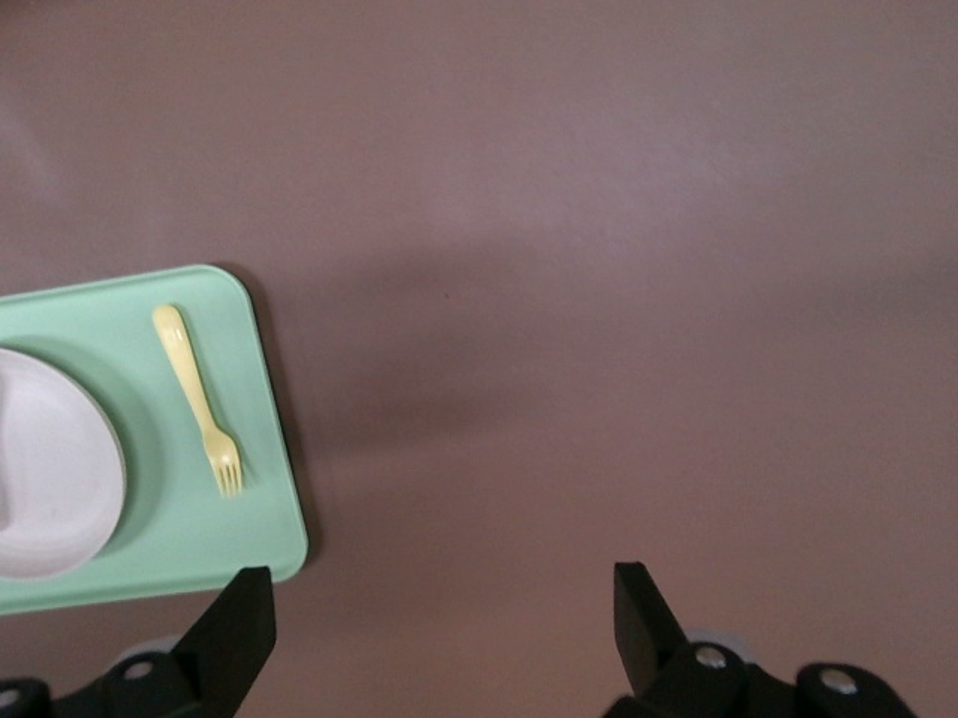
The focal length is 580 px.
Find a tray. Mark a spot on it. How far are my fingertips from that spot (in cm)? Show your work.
Where the fingertips would meet: at (444, 572), depth: about 16.4 cm
Tray: at (181, 539), depth: about 48.8 cm
Ahead = object depth - fingertip depth = 48.8 - 16.4 = 32.4 cm
Right of the fingertips: about -24.5 cm
Down from the fingertips: about 9.1 cm
Distance = sqrt(ahead^2 + right^2 + down^2) = sqrt(32.4^2 + (-24.5)^2 + 9.1^2) = 41.6 cm
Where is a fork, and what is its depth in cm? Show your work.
Position in the image: (217, 445)
Opposite edges: (163, 305), (237, 492)
Span in the image = sqrt((237 - 163)^2 + (492 - 305)^2) = 201 px
Real span: about 16.0 cm
Distance = focal length * real span / span in the image = 580 * 16.0 / 201 = 46.2 cm
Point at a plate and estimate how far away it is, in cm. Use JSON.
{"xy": [62, 455], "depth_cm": 47.3}
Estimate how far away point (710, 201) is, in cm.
41.2
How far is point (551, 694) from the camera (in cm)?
50.6
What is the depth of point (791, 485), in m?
0.455
